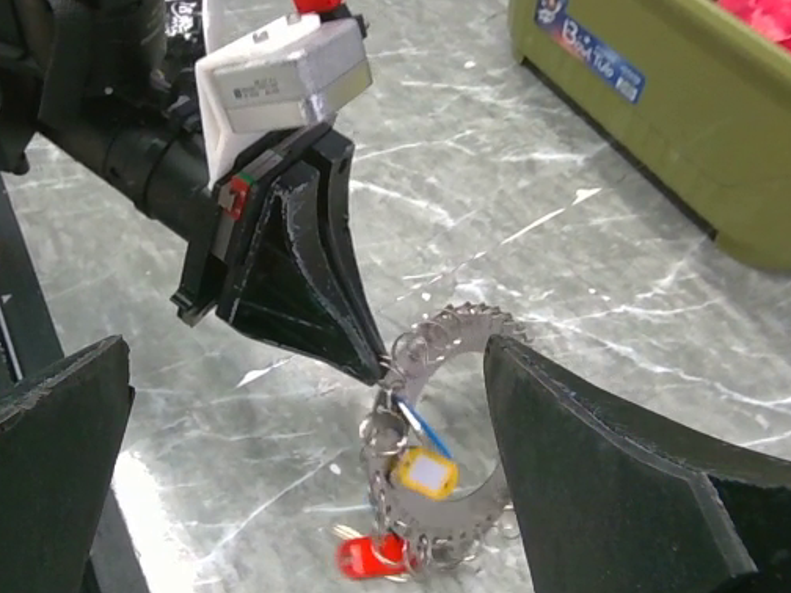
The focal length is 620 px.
Query: Which direction and how far sideways to align the fingertips with the bin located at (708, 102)? Reply in plain English.
Result: Laterally, the bin lies away from the gripper tips by 0.249 metres right.
Query: What is the distance that the fingertips are from the red key? Reply in plain English.
Result: The separation between the fingertips and the red key measures 0.258 metres.
Query: If we only count the gripper's forward direction, how far is the bin from the fingertips? Reply in plain English.
Result: Projected onto the approach axis, the distance from the fingertips to the bin comes to 0.257 metres.
